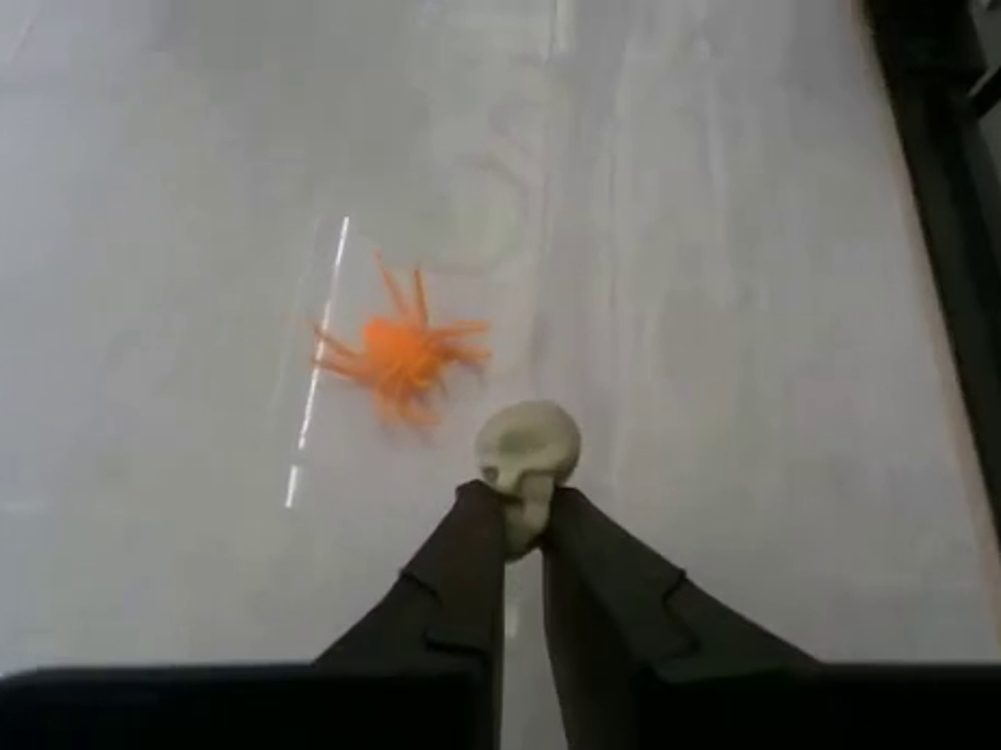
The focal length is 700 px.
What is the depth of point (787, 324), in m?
0.147
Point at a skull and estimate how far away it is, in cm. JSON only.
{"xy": [527, 436], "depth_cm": 10.9}
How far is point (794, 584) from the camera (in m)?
0.126
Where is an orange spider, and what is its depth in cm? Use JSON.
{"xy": [412, 347], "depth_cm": 14.3}
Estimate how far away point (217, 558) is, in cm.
12.7
